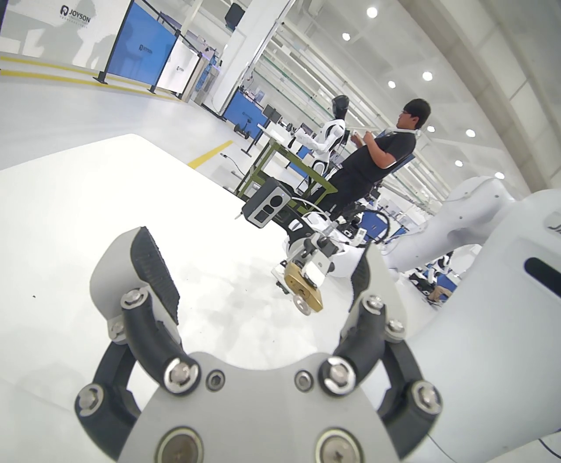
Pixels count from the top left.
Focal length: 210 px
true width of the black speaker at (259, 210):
0.040 meters
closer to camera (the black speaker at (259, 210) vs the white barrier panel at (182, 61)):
The black speaker
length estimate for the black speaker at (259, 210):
0.066 meters
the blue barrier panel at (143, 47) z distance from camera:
2.724 meters
